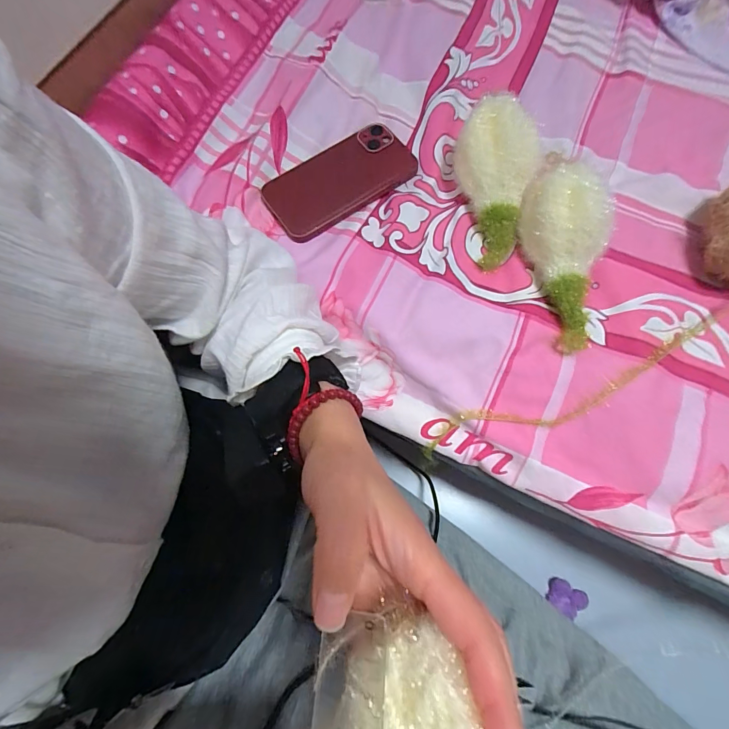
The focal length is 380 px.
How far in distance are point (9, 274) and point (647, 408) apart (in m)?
0.416

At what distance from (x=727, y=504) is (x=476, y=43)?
20.07 inches

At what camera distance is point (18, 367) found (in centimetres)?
17.6

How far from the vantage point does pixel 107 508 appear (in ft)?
0.767

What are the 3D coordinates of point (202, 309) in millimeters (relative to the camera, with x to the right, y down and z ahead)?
(-116, -41, 277)

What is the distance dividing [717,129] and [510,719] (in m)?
0.552

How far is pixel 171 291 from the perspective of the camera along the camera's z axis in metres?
0.250

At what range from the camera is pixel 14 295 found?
0.168 metres

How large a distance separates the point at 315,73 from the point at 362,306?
0.824 ft

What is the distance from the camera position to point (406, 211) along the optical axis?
1.148 feet

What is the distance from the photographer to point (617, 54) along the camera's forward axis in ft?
1.356

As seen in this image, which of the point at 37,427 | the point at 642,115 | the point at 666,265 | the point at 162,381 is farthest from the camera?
the point at 642,115

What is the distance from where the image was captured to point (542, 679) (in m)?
0.389

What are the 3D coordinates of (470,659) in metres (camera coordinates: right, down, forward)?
(0.039, 0.107, 0.145)

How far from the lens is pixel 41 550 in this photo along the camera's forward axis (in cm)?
20.8

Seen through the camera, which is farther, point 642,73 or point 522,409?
point 642,73

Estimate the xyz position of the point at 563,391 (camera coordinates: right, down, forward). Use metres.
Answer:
(0.166, 0.021, 0.316)

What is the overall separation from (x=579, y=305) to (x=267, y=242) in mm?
267

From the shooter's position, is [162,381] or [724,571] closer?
[162,381]

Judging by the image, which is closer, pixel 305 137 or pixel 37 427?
pixel 37 427

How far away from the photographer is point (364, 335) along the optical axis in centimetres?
34.2

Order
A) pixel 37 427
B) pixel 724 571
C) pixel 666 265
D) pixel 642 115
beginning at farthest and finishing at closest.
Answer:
pixel 642 115 > pixel 666 265 > pixel 724 571 > pixel 37 427

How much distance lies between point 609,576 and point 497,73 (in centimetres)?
61.3
